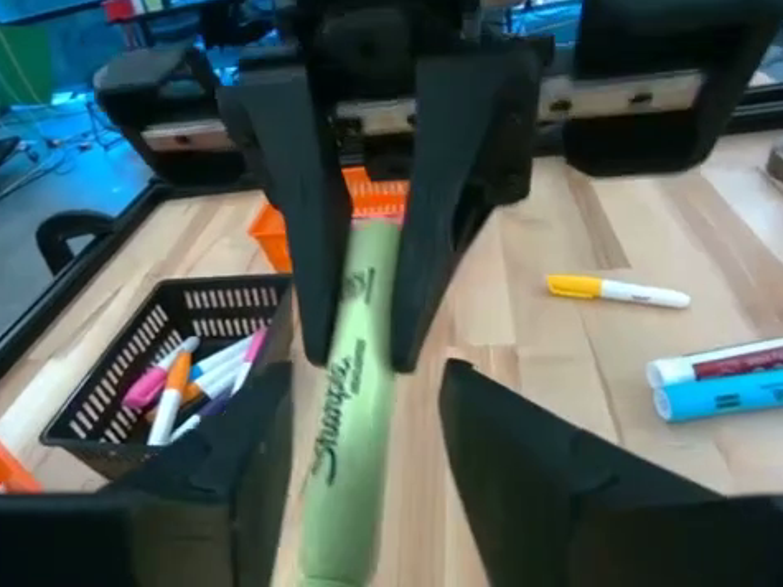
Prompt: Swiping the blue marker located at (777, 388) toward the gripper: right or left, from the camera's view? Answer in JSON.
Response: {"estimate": "left"}

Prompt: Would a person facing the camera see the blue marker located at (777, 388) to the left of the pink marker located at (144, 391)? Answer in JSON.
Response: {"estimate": "yes"}

